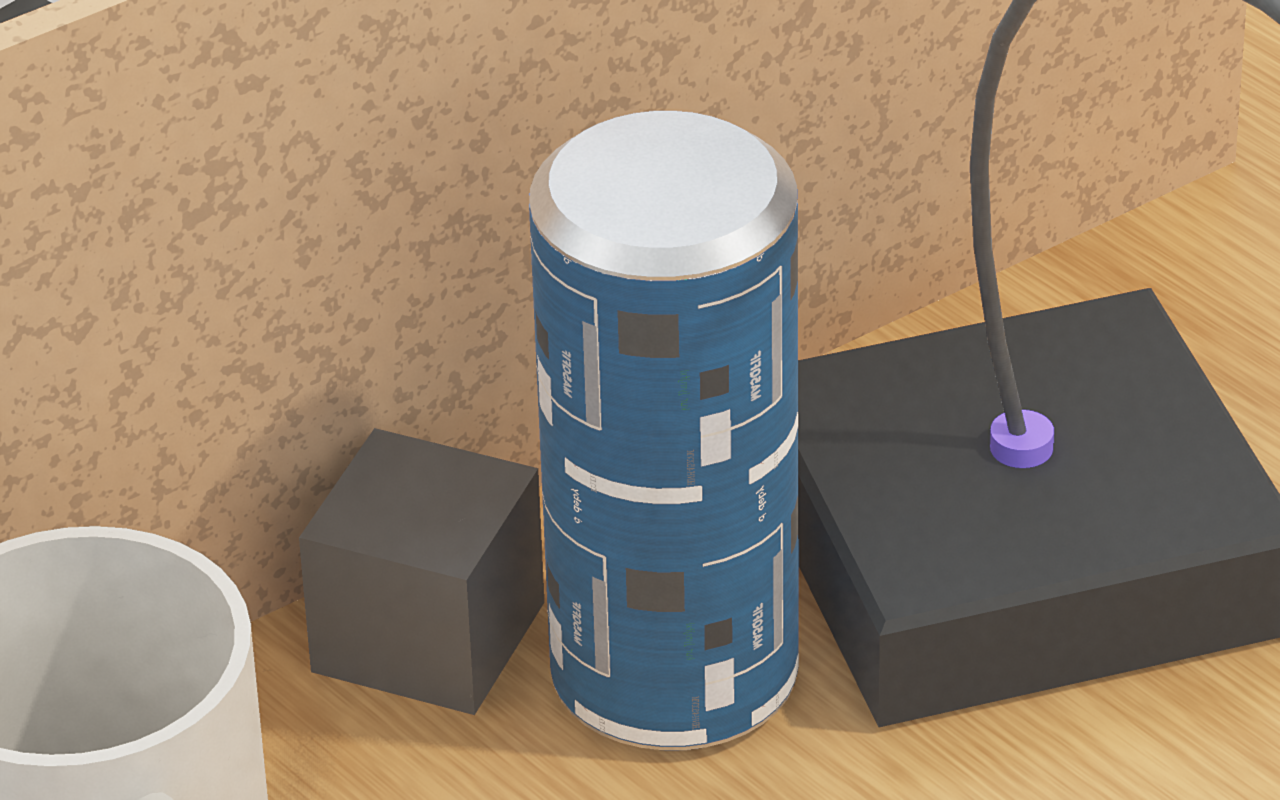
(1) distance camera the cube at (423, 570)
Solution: approximately 100.3 cm
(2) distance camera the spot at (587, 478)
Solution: approximately 96.9 cm
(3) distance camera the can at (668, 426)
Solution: approximately 95.3 cm
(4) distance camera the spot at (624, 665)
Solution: approximately 99.6 cm
